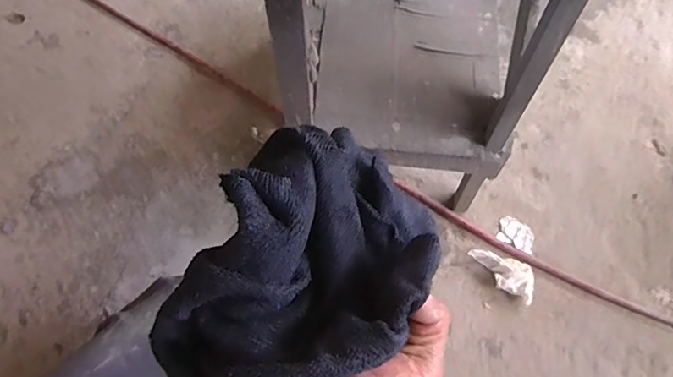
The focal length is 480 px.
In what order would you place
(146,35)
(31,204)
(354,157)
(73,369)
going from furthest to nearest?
(146,35), (31,204), (73,369), (354,157)

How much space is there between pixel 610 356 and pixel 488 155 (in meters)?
0.43

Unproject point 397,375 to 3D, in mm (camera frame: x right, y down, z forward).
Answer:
(31, 95, 236)

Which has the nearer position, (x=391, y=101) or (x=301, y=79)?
(x=301, y=79)

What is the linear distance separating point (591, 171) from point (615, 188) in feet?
0.19

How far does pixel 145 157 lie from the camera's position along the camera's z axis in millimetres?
990

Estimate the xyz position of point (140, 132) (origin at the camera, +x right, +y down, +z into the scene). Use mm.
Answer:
(-410, -116, 1015)

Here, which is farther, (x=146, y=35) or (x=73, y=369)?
(x=146, y=35)

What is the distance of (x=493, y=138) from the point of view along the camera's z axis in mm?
717

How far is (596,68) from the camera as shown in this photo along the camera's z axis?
3.619ft

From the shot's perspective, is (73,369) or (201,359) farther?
(73,369)

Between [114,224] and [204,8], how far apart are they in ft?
1.89

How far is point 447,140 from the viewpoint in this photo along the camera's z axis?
2.470 feet

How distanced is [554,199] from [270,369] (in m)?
0.88

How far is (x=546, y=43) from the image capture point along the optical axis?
55.2 cm

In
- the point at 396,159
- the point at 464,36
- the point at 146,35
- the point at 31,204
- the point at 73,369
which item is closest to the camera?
the point at 73,369

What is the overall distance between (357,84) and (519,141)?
414mm

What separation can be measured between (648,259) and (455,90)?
0.51 m

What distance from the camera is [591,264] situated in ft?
2.95

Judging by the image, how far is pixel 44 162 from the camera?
0.99 meters

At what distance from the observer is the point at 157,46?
1.12 metres

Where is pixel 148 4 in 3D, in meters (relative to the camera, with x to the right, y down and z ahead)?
(-0.450, -0.438, 1.176)

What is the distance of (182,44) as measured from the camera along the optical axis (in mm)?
1123
